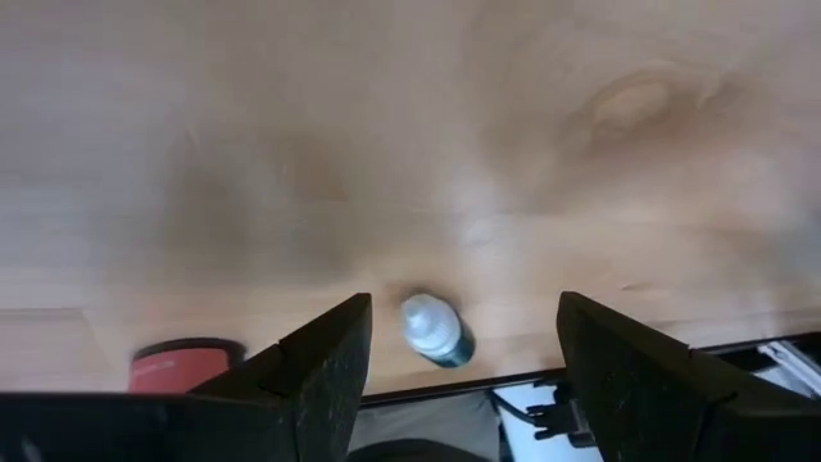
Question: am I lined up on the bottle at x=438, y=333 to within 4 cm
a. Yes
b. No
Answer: a

